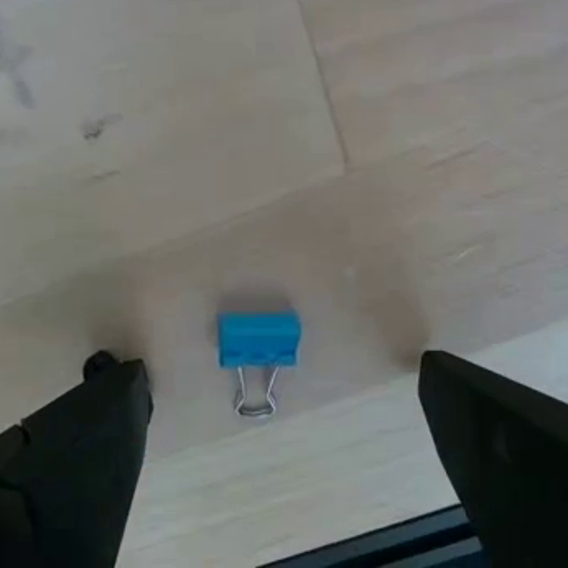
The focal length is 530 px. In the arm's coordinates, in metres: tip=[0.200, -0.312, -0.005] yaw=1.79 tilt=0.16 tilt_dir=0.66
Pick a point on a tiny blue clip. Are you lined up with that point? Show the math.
Tiny blue clip: at (259, 341)
Spot straight below the gripper: (282, 369)
Gap right in the image: about -0.005 m
Gap up in the image: about 0.009 m
Image right, in the arm's axes = (cos(yaw), sin(yaw)) = (cos(1.79), sin(1.79)) = (-0.217, 0.976)
Image up, in the arm's axes = (-sin(yaw), cos(yaw)) = (-0.976, -0.217)
Move = gap right * image right + gap up * image up = -0.005 * (-0.217, 0.976) + 0.009 * (-0.976, -0.217) = (-0.008, -0.007) m
New position = tip + move = (0.200, -0.312) + (-0.008, -0.007) = (0.192, -0.319) m
Distance to move = sqrt((-0.008)^2 + (-0.007)^2) = 0.011 m
Lined up (within 0.02 m)? 0.011 < 0.02, so yes
